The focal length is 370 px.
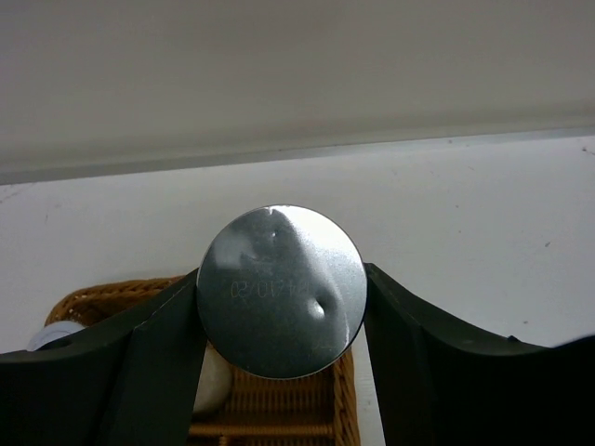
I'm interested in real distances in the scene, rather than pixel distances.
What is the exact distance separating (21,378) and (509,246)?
1.384 ft

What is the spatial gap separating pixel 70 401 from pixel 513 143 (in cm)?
50.7

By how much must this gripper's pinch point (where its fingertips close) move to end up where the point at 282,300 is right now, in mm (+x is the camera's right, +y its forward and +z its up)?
(0, -35, -4)

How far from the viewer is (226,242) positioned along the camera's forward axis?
122 mm

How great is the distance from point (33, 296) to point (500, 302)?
0.527 meters

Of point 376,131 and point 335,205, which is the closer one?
point 335,205

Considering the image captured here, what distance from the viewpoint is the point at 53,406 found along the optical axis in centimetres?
5.5

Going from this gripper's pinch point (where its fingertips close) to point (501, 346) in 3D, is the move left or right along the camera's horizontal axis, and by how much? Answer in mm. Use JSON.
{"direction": "right", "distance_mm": 42}

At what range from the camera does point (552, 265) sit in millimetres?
366

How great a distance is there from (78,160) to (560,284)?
0.633 m

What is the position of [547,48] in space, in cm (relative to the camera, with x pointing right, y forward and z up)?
(24.3, 35.4, 17.4)

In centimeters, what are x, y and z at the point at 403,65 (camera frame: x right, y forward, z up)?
(10.8, 37.9, 16.8)

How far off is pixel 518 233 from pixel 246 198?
313mm

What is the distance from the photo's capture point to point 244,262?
11.8cm

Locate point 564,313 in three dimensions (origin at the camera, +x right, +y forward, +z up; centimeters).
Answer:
(25.2, 34.2, -8.3)

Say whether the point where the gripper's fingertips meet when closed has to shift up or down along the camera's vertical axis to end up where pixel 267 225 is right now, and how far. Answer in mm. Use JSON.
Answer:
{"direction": "up", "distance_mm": 20}

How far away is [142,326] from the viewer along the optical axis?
8.5 centimetres

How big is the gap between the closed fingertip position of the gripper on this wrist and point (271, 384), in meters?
0.233

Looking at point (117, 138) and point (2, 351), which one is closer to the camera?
point (2, 351)

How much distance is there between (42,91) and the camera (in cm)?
42.2

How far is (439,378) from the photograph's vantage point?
6.7 cm

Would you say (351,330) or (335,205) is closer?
(351,330)

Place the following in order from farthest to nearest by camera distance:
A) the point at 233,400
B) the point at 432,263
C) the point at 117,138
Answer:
the point at 117,138
the point at 432,263
the point at 233,400

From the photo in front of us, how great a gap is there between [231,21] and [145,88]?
0.460 feet

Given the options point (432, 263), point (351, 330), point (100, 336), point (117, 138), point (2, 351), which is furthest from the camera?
point (117, 138)

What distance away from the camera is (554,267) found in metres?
0.364

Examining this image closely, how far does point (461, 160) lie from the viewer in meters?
0.444
